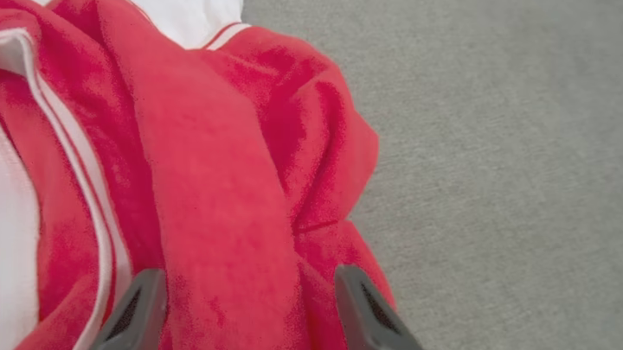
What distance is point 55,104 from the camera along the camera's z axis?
5.76 inches

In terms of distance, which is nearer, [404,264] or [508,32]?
[404,264]

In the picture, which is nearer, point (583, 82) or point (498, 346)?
point (498, 346)

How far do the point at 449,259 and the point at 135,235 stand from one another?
0.480 ft

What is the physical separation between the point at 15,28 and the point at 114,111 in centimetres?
4.9

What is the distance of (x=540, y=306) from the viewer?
21.0cm

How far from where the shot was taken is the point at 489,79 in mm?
292

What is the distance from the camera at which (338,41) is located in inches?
11.25

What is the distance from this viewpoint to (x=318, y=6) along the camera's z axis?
0.307m

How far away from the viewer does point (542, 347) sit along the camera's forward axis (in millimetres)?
200

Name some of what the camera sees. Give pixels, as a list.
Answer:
- garment (221,133)

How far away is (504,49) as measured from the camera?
31.6 cm

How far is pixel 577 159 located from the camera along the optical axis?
0.267 metres

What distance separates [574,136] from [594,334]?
12.0cm

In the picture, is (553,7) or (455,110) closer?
(455,110)

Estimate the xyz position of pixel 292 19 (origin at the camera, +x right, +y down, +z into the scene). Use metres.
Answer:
(-0.013, -0.102, 0.291)

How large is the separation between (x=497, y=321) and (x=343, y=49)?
0.587 feet

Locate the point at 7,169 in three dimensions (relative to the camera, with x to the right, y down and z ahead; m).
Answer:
(-0.110, -0.003, 0.143)
